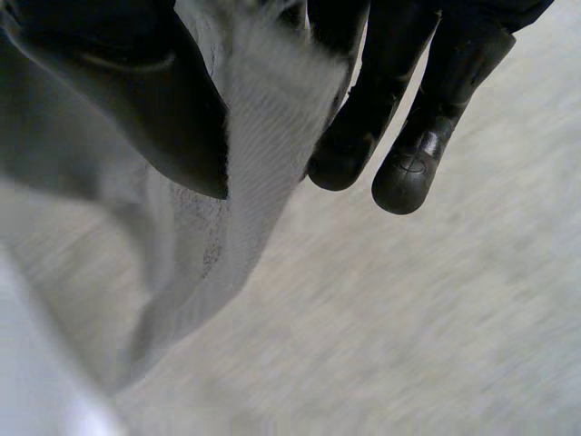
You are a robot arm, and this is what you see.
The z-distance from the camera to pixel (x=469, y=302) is 0.521 m.
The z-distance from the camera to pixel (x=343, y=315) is 0.535 m.
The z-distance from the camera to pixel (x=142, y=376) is 0.552 m.
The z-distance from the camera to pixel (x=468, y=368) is 0.510 m.
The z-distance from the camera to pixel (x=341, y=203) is 0.557 m.
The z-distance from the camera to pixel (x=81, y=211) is 0.595 m.
